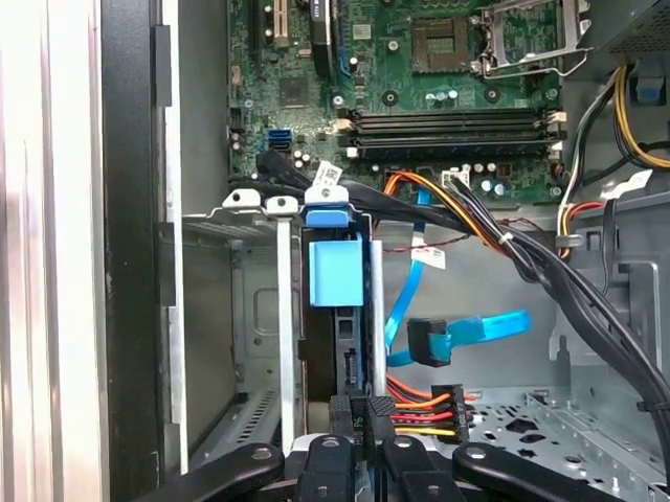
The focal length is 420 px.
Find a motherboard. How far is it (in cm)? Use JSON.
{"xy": [366, 86], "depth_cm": 30.7}
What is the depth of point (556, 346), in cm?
25.8
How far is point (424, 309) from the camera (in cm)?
32.0
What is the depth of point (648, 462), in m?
0.21
